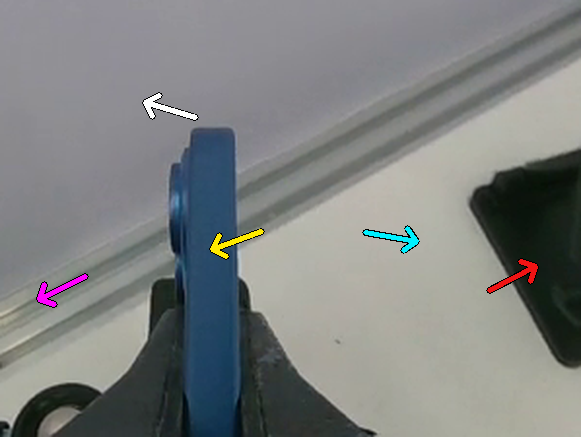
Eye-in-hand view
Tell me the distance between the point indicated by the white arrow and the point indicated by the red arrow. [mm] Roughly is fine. Straight line: 224 millimeters.
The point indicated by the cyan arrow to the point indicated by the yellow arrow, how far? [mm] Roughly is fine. I get 331 millimeters.
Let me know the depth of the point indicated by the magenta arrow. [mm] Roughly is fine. I'd estimate 439 millimeters.
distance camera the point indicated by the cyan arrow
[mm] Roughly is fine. Somewhere near 434 millimeters.
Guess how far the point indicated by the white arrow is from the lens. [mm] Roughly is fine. Maybe 412 millimeters.
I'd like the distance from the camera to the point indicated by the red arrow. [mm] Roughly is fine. Approximately 406 millimeters.
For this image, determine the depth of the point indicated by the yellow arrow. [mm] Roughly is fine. 114 millimeters from the camera.
